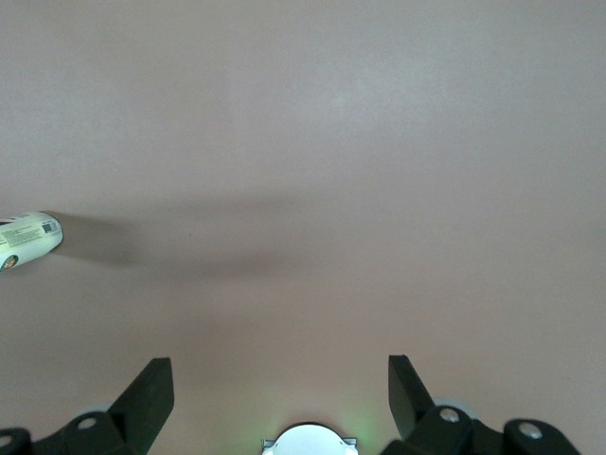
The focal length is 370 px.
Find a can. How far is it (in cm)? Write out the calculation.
Pixel: (30, 234)
Edges: (21, 214), (33, 258)
Size in pixels = sqrt((33 - 21)^2 + (258 - 214)^2) = 46 px
True size: about 7.2 cm
Depth = focal length * true size / size in pixels = 370 * 7.2 / 46 = 57.9 cm
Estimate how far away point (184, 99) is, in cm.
56.8
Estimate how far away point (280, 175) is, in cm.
59.3
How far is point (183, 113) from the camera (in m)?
0.573
